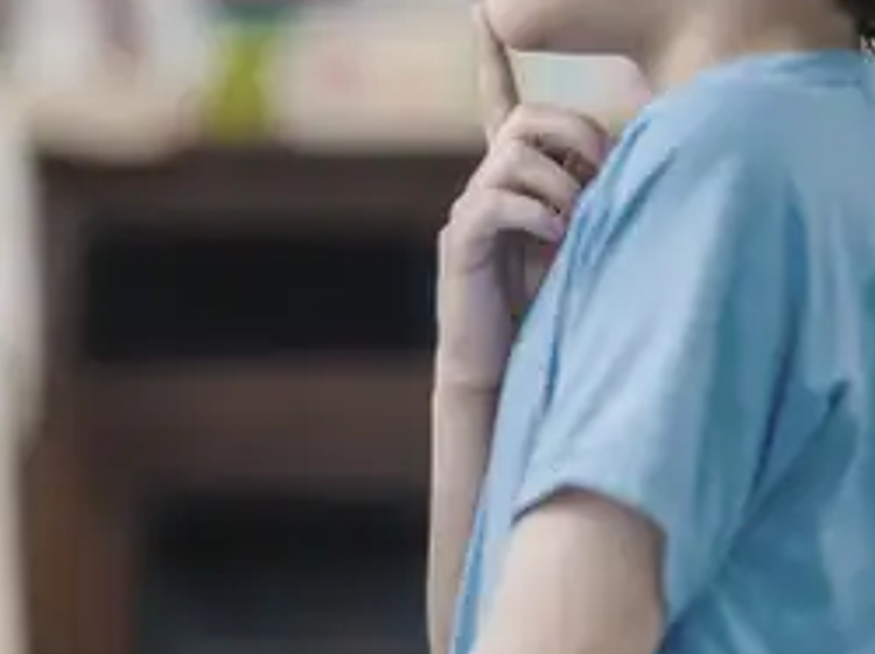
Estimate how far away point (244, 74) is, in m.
3.94
